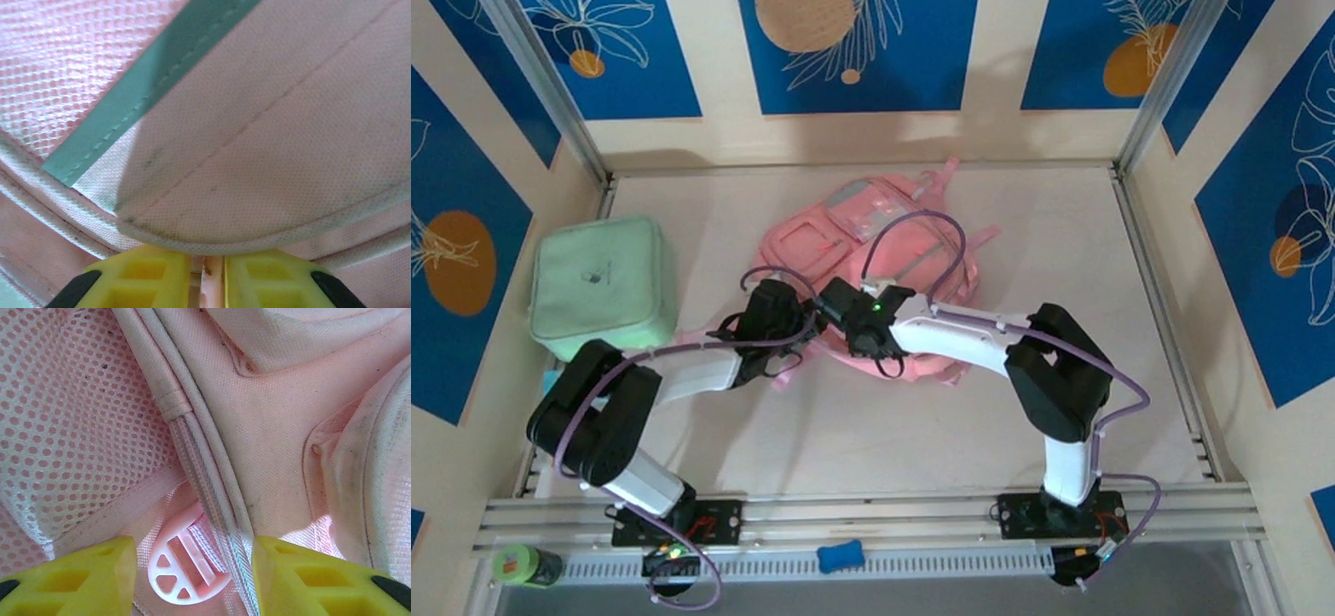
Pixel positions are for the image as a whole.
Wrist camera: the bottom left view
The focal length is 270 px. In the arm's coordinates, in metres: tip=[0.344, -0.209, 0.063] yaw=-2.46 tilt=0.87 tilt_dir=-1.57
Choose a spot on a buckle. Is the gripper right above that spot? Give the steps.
Buckle: at (180, 569)
Spot straight below the gripper: (180, 547)
Error right in the picture ≈ 0.002 m
Error up in the picture ≈ -0.008 m
Picture right, in the arm's axes = (cos(yaw), sin(yaw)) = (cos(-2.46), sin(-2.46)) = (-0.777, -0.630)
Picture up, in the arm's axes = (-sin(yaw), cos(yaw)) = (0.630, -0.777)
Move = error right × picture right + error up × picture up = 0.002 × (-0.777, -0.630) + (-0.008) × (0.630, -0.777) = (-0.007, 0.005) m
Target = tip + move = (0.344, -0.209) + (-0.007, 0.005) = (0.337, -0.204) m
Length of the move = √((-0.007)² + 0.005²) = 0.009 m
Lined up (within 0.02 m)? 0.009 < 0.02, so yes
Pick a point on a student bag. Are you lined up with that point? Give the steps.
Student bag: at (258, 422)
Spot straight below the gripper: (180, 547)
Error right in the picture ≈ 0.013 m
Error up in the picture ≈ 0.043 m
Picture right, in the arm's axes = (cos(yaw), sin(yaw)) = (cos(-2.46), sin(-2.46)) = (-0.777, -0.630)
Picture up, in the arm's axes = (-sin(yaw), cos(yaw)) = (0.630, -0.777)
Move = error right × picture right + error up × picture up = 0.013 × (-0.777, -0.630) + 0.043 × (0.630, -0.777) = (0.017, -0.042) m
Target = tip + move = (0.344, -0.209) + (0.017, -0.042) = (0.361, -0.251) m
Length of the move = √(0.017² + (-0.042)²) = 0.045 m
Lined up (within 0.02 m)? 0.045 ≥ 0.02, so no
